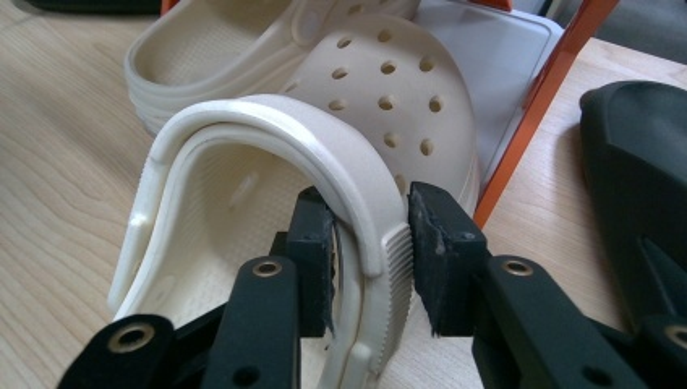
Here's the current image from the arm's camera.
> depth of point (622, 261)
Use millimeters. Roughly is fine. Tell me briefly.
Roughly 168 mm from the viewpoint.
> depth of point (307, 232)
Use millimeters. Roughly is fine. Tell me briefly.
Roughly 77 mm from the viewpoint.
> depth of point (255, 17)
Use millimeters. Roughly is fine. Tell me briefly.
Roughly 233 mm from the viewpoint.
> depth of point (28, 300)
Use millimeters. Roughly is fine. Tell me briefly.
Roughly 179 mm from the viewpoint.
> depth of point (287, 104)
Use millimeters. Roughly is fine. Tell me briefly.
Roughly 90 mm from the viewpoint.
